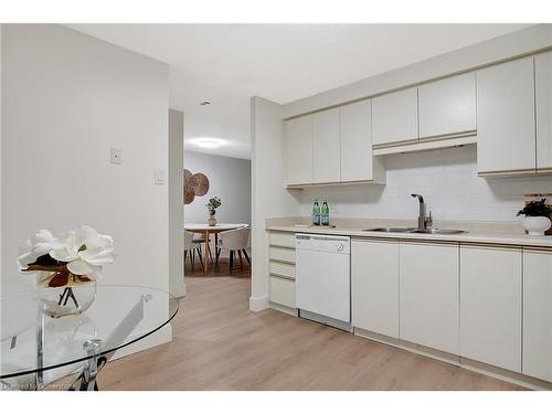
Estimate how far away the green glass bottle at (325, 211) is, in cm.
348.0
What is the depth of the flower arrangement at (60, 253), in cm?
102.8
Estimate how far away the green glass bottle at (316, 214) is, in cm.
352.9
